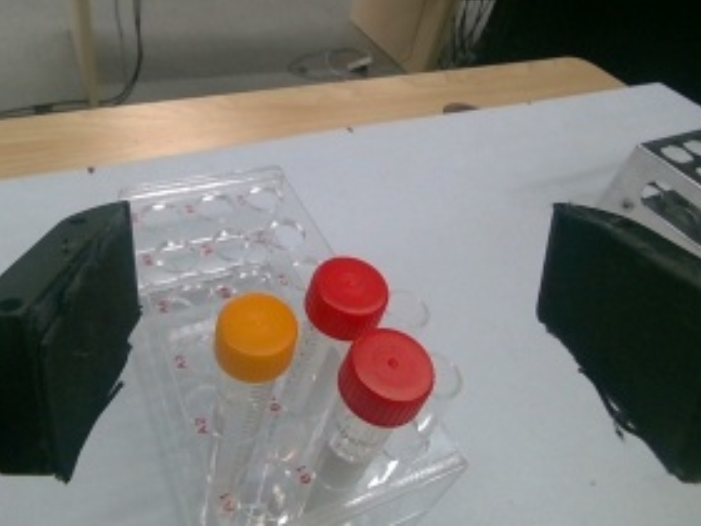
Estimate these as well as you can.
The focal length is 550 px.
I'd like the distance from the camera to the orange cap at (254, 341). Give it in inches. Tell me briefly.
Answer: In this image, the depth of the orange cap at (254, 341) is roughly 5.2 inches.
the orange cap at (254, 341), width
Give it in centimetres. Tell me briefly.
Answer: To fit around the orange cap at (254, 341), the fingers should spread 2.0 centimetres.
